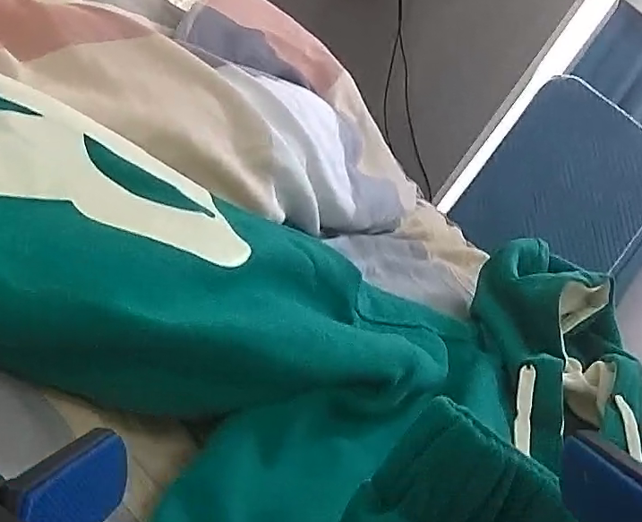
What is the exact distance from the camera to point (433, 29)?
5.267 ft

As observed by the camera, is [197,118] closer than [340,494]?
No

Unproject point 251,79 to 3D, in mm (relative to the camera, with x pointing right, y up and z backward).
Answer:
(-55, 142, -514)

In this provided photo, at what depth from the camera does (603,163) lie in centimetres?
148.3

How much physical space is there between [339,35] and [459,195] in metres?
0.51

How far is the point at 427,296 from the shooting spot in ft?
2.35

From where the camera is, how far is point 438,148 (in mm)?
1638

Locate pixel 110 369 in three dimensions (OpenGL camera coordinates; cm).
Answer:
(-8.9, -4.5, -27.4)

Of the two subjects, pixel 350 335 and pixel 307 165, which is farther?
pixel 307 165

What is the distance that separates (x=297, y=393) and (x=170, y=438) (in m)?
0.07

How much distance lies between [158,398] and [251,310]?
67 millimetres

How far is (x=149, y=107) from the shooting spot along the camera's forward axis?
0.42 meters

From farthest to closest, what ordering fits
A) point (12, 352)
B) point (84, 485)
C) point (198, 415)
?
point (198, 415) → point (12, 352) → point (84, 485)

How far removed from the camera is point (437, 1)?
1591 millimetres

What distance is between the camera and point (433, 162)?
164.3 centimetres

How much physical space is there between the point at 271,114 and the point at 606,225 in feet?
3.90

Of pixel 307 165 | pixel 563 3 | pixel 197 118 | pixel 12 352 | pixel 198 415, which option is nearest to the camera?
pixel 12 352

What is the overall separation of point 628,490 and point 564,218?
4.935 feet

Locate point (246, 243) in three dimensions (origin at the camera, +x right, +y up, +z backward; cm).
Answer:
(-4.1, 1.0, -37.4)

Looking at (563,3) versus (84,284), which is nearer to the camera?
(84,284)

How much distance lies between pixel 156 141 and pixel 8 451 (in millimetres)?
239

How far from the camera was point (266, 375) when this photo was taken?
31.9cm

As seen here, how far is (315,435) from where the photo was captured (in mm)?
355
